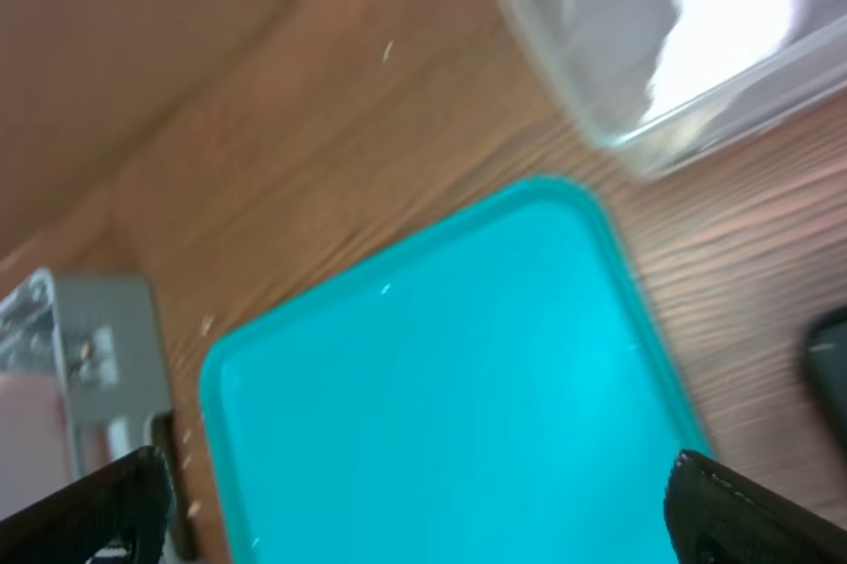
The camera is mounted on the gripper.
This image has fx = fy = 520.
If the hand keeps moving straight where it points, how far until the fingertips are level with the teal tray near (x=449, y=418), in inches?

9.6

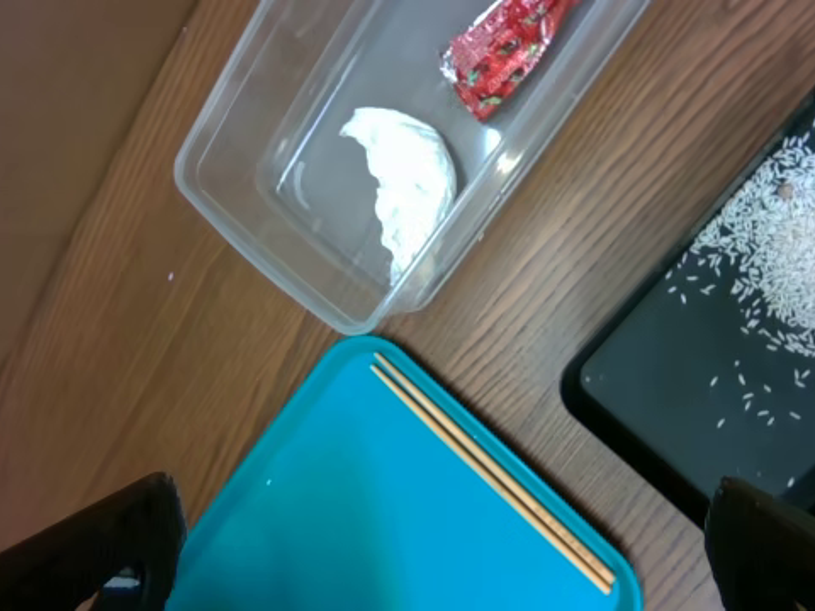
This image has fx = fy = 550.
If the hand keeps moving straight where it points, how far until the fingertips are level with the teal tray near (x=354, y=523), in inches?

10.5

